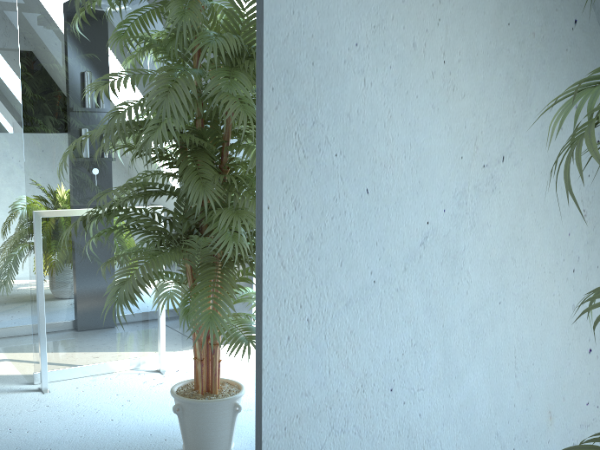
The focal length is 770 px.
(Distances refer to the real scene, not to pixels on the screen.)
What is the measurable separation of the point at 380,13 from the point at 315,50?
0.20 meters

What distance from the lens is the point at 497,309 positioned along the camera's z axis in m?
2.14

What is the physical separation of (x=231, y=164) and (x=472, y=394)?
98cm

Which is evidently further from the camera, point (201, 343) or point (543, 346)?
point (543, 346)

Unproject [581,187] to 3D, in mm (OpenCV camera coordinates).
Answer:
(824, -108, 2275)

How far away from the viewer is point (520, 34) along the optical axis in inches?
81.7

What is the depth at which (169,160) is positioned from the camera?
1.59m

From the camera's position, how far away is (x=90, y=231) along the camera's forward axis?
152cm

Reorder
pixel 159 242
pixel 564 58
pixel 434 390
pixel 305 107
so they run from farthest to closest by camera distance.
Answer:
pixel 564 58, pixel 434 390, pixel 305 107, pixel 159 242

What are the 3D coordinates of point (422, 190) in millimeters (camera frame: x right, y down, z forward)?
(309, -87, 1949)

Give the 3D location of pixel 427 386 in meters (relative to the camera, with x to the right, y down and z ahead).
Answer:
(0.34, 0.43, 2.03)

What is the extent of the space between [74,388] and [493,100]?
50.2 inches

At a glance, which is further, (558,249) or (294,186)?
(558,249)

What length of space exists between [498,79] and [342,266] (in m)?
0.67

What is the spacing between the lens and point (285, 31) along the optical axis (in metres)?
1.69

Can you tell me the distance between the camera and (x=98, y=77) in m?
1.50

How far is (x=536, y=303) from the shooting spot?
7.30 ft

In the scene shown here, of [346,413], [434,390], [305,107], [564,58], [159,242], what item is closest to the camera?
[159,242]

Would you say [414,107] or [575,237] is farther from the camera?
[575,237]

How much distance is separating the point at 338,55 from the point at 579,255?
1.03 m

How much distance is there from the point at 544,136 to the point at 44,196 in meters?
1.38

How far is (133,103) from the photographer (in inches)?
60.7

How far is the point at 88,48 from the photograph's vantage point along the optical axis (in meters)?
1.48
